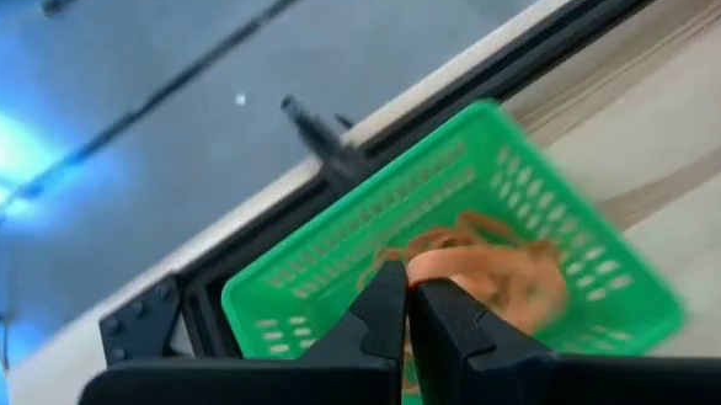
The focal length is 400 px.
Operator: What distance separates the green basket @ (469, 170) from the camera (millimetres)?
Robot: The depth of the green basket @ (469, 170) is 203mm.
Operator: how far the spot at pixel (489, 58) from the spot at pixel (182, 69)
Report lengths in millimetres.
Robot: The spot at pixel (182, 69) lies at a distance from the spot at pixel (489, 58) of about 1757mm.
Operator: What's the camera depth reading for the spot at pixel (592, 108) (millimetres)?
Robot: The distance from the camera to the spot at pixel (592, 108) is 212mm.
